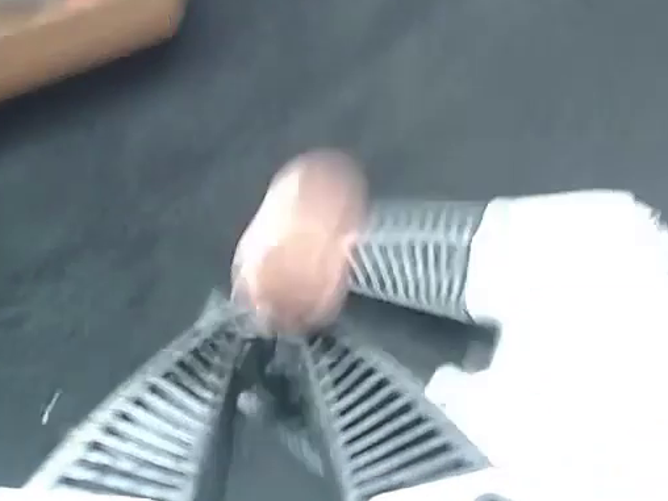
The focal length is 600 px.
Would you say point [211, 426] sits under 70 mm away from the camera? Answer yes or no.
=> no
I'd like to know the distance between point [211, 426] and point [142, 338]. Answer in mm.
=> 136 mm
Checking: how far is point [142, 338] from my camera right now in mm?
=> 220 mm
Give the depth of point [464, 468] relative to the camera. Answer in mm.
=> 86 mm
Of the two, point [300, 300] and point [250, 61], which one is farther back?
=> point [250, 61]
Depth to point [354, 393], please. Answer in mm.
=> 100 mm
